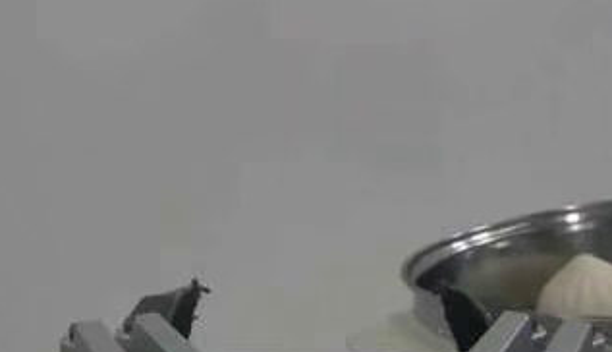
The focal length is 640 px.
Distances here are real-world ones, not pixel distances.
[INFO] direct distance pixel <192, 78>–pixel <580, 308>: 44.3 centimetres
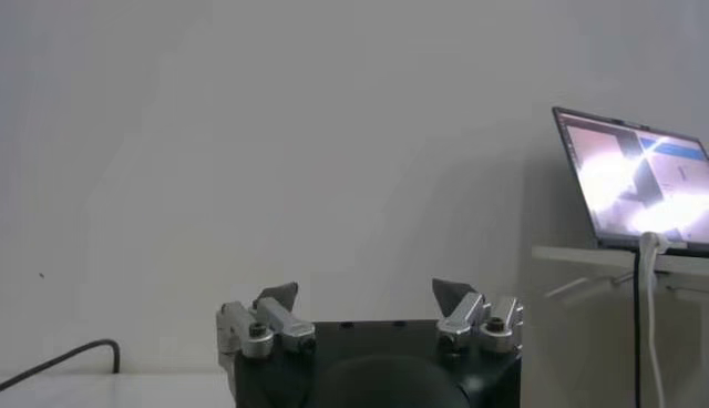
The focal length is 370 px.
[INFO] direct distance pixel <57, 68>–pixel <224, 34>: 23.3 centimetres
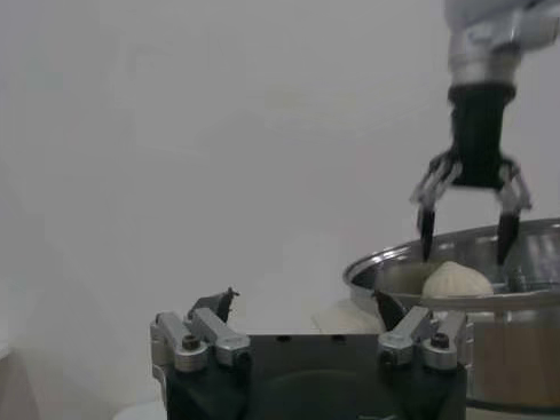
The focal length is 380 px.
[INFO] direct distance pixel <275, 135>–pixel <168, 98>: 20.0 centimetres
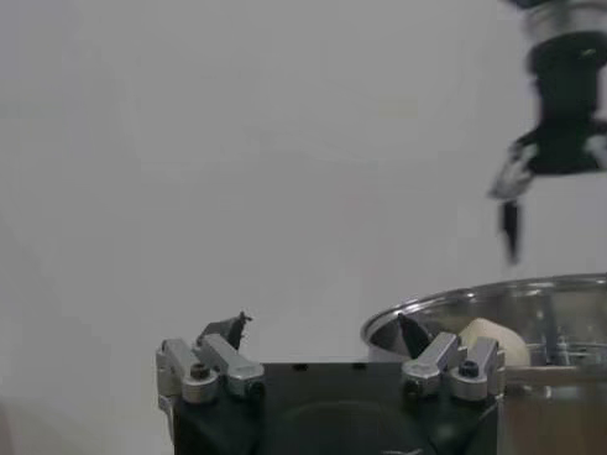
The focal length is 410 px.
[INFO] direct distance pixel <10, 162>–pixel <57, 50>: 19.7 centimetres
